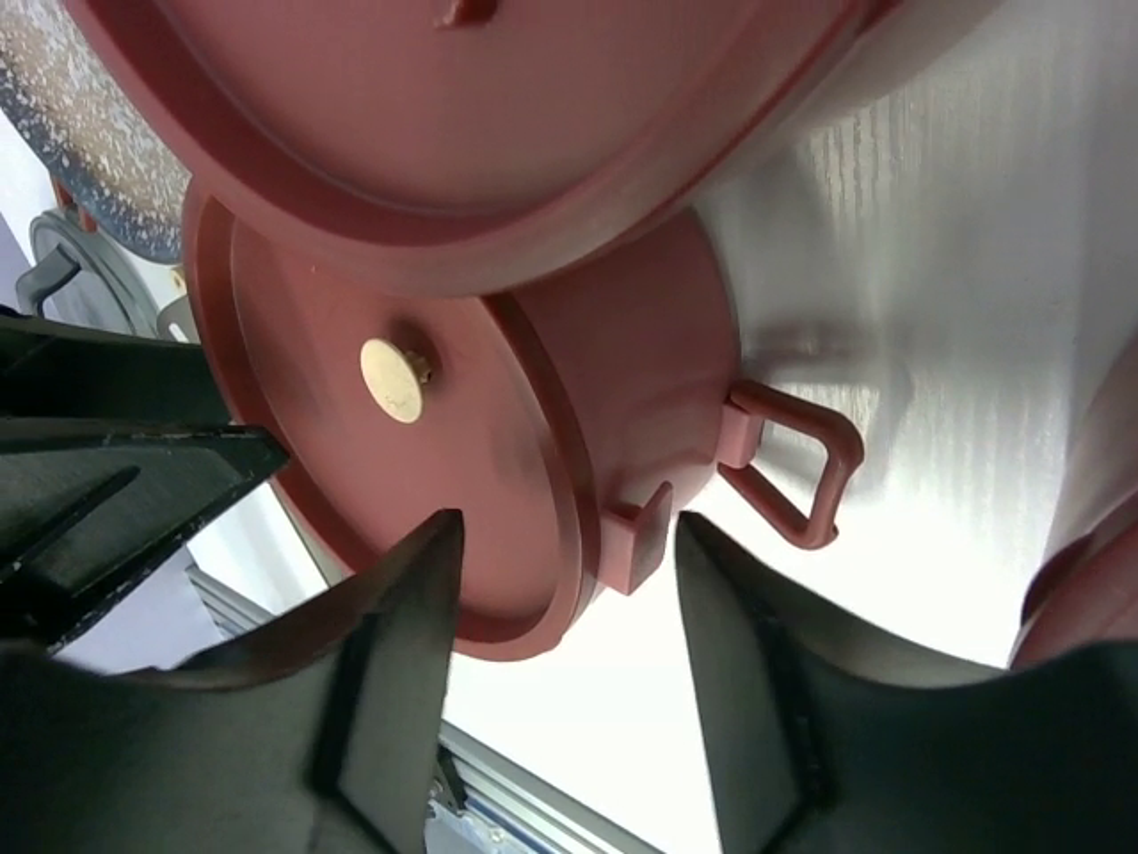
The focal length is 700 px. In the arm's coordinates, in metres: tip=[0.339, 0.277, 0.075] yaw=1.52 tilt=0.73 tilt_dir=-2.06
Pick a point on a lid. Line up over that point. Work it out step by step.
Lid: at (333, 102)
Going straight down, the gripper lands at: (567, 525)
Error right in the picture ~ -0.053 m
Error up in the picture ~ 0.079 m
Picture right, in the arm's axes = (cos(yaw), sin(yaw)) = (cos(1.52), sin(1.52)) = (0.051, 0.999)
Picture up, in the arm's axes = (-sin(yaw), cos(yaw)) = (-0.999, 0.051)
Move = error right * picture right + error up * picture up = -0.053 * (0.051, 0.999) + 0.079 * (-0.999, 0.051) = (-0.082, -0.049) m
New position = tip + move = (0.339, 0.277) + (-0.082, -0.049) = (0.257, 0.228) m
Length of the move = sqrt((-0.082)**2 + (-0.049)**2) = 0.096 m
Lined up to begin with (within 0.02 m)? 0.096 >= 0.02, so no
